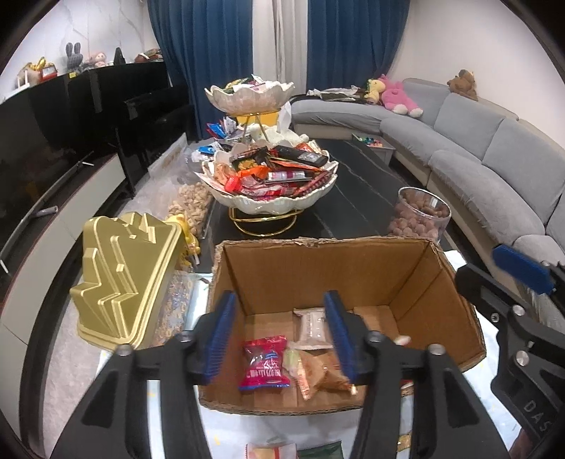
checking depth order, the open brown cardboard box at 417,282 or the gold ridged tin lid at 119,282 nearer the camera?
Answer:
The gold ridged tin lid
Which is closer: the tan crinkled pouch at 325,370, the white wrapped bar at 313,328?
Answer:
The tan crinkled pouch
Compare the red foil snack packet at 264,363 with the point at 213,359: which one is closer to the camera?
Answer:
The point at 213,359
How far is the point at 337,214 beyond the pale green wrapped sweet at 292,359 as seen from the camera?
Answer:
25.2 cm
